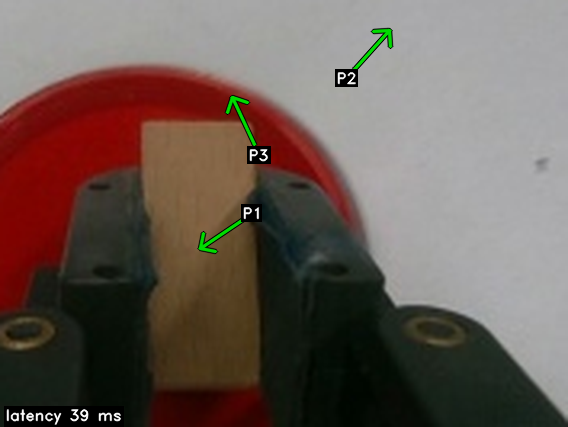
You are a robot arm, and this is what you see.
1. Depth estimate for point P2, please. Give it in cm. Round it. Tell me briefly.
16 centimetres or so.
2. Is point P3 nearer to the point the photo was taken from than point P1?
No
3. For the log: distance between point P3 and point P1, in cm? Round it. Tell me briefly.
approx 4 centimetres
